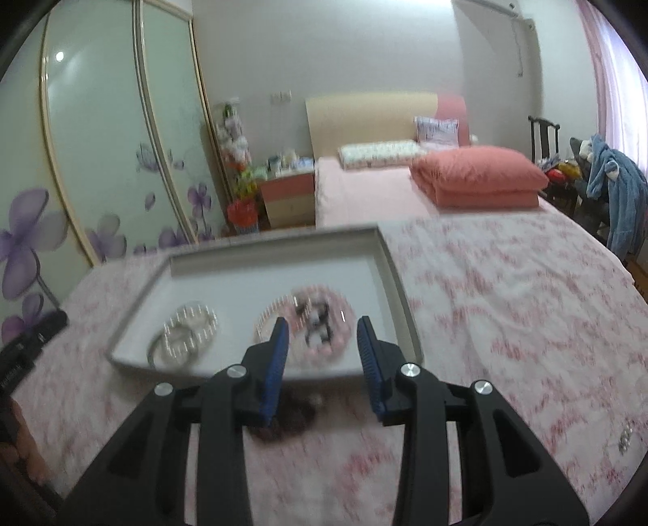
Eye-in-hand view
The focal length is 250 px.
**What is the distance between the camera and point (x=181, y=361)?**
0.21 m

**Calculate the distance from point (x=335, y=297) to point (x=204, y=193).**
1.92 m

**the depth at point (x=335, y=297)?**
0.25 m

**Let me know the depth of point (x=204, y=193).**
1.79 m

